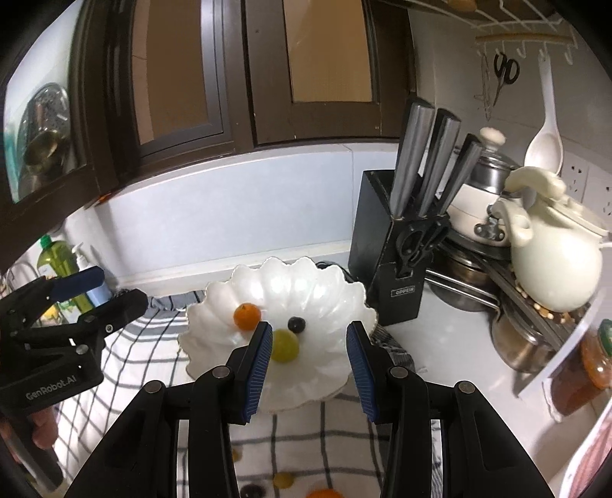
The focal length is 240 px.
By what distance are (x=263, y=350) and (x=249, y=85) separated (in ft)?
1.505

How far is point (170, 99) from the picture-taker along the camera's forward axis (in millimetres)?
377

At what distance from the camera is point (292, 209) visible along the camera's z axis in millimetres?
431

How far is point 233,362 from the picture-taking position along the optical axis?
0.086 m

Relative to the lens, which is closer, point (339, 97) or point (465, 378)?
point (465, 378)

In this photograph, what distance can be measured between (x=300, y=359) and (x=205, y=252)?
0.286m

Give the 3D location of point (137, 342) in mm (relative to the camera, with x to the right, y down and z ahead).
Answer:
(-335, 153, 349)

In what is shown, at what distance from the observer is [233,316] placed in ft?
1.253

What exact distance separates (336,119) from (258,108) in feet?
0.500

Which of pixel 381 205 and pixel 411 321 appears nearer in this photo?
pixel 381 205

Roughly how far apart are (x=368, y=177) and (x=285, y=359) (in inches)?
10.73

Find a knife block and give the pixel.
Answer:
[394,260]

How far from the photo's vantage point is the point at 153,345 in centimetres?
34.8

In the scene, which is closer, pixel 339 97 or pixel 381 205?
pixel 381 205

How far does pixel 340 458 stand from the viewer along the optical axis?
0.200 meters

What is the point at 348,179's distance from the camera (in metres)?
0.413

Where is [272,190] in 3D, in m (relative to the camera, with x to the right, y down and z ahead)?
(-0.065, -0.131, 0.403)

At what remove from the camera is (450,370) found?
0.276 m
